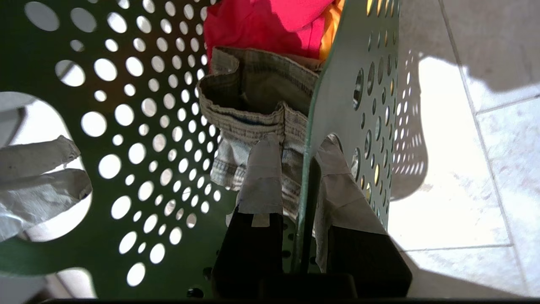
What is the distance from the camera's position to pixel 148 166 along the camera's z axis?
18.9 cm

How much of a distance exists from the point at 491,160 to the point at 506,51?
0.425ft

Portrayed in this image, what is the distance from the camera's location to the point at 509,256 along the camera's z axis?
37.1 centimetres

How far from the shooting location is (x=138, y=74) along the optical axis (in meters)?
0.175

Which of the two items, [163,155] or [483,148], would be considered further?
[483,148]

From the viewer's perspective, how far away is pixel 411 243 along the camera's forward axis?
43.2cm

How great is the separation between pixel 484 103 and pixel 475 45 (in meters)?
0.068

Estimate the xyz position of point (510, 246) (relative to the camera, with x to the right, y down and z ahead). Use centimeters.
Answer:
(32.9, 12.9, 36.6)

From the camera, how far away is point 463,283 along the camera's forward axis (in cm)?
41.7

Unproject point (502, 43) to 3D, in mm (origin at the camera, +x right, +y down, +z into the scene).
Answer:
(250, -118, 288)

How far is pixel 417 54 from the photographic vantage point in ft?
1.072

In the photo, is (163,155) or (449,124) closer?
(163,155)

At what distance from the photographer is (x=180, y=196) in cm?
22.0

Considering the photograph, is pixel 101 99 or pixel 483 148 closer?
pixel 101 99

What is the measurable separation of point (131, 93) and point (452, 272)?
1.646 feet

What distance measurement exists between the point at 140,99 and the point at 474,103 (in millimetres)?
360

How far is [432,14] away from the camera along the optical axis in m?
0.305

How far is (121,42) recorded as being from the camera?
0.165 metres

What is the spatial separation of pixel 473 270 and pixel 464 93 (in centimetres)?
27.2

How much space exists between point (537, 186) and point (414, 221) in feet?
0.497

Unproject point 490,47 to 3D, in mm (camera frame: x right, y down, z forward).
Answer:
(242, -115, 293)
